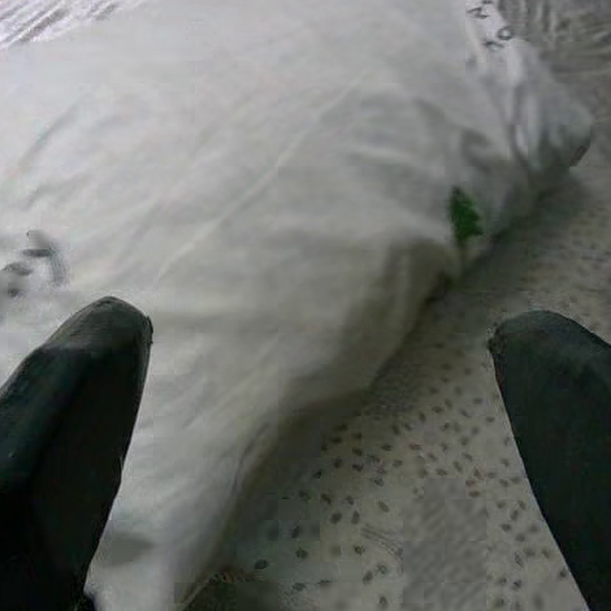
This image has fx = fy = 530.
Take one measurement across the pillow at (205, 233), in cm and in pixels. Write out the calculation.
Physical size ≈ 32.0 cm
Edge pixels: (4, 56), (371, 379)
Apparent size = √((371 − 4)² + (379 − 56)²) = 489 px
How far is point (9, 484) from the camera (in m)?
0.06
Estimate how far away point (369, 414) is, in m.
0.42
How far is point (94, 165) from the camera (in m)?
0.29
